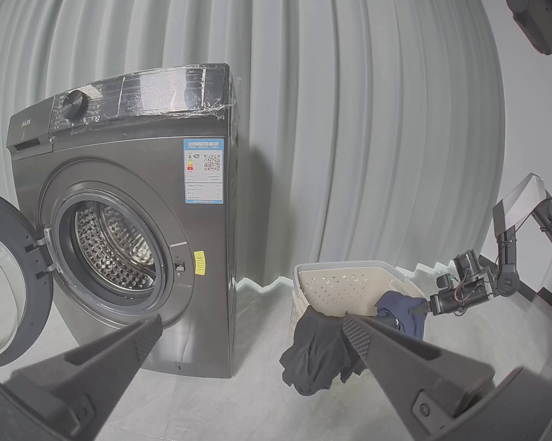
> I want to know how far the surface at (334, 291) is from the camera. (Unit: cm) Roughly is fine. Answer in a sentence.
In this image, the depth of the surface at (334, 291) is roughly 70 cm.
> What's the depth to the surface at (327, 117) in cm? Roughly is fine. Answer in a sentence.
As far as I can tell, the surface at (327, 117) is 80 cm from the camera.
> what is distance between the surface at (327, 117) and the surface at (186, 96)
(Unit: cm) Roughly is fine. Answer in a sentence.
The 3D distance between the surface at (327, 117) and the surface at (186, 96) comes to 71 cm.
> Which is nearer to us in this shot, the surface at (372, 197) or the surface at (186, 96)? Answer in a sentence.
Between the surface at (372, 197) and the surface at (186, 96), the one that comes first in depth is the surface at (186, 96).
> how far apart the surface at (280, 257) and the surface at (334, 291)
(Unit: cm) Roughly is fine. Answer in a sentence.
The vector from the surface at (280, 257) to the surface at (334, 291) has a length of 41 cm.
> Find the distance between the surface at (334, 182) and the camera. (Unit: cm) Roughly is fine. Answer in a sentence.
The distance from the camera to the surface at (334, 182) comes out to 98 cm.
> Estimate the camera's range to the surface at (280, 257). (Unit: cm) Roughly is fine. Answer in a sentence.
In this image, the depth of the surface at (280, 257) is roughly 106 cm.
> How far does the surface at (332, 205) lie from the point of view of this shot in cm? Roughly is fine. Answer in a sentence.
The range from the camera to the surface at (332, 205) is 101 cm.
